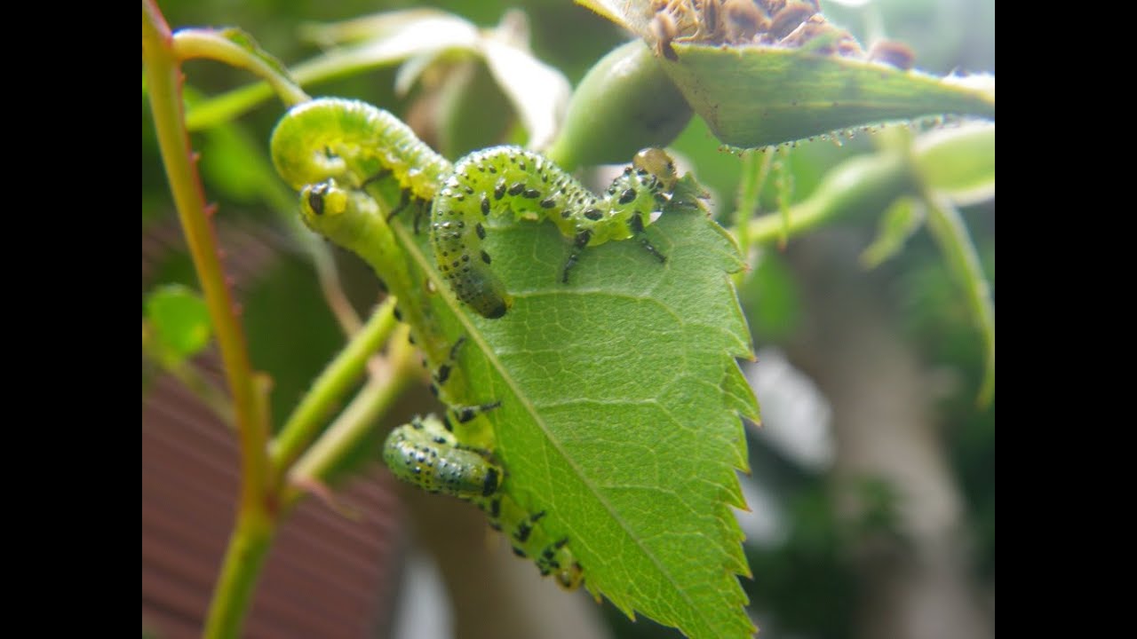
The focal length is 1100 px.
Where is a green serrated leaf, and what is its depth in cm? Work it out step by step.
Location: (622, 409)
Edge pixels: (551, 225), (707, 635)
Size in pixels = sqrt((707 - 551)^2 + (635 - 225)^2) = 439 px
True size ≈ 2.1 cm
Distance from the camera = focal length * true size / size in pixels = 1100 * 2.1 / 439 = 5.3 cm
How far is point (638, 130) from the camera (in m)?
0.06
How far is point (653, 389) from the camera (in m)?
0.05
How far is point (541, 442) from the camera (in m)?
0.05
